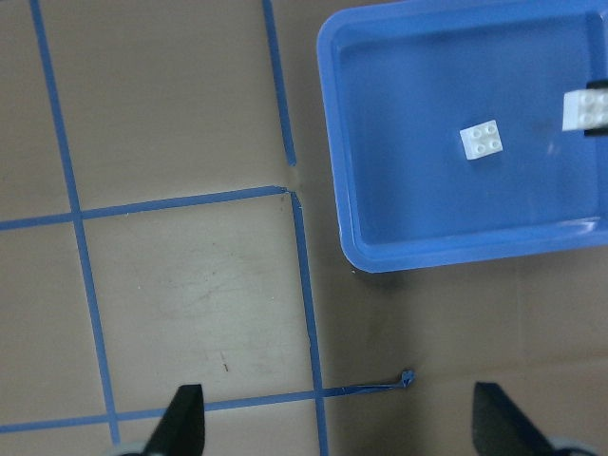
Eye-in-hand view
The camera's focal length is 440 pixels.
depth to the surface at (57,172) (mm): 485
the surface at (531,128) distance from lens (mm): 480
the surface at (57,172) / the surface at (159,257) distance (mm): 145
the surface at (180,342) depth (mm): 506
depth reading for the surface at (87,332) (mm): 504
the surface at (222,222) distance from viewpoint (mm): 492
